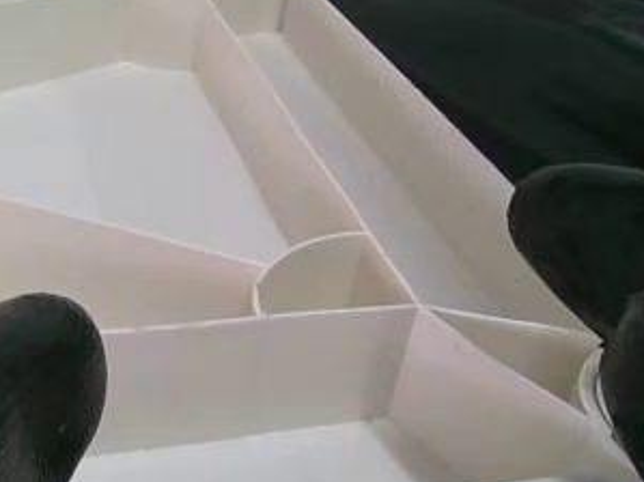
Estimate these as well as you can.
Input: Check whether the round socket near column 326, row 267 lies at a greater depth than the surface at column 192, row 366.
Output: Yes
